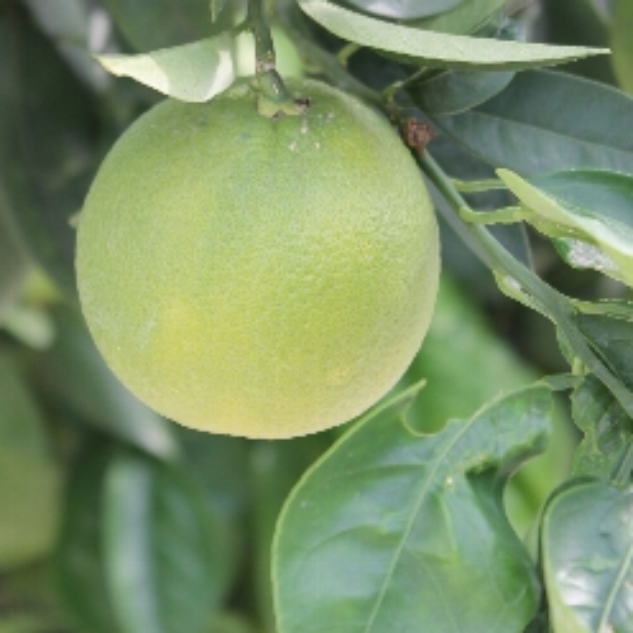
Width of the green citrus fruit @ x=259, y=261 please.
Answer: That'd be about 7.9 cm.
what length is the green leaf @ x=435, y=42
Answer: It's 6.5 cm long.
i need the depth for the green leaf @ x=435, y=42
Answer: 41.5 cm.
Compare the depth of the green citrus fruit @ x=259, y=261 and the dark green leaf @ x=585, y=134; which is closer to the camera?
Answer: The green citrus fruit is the nearer one.
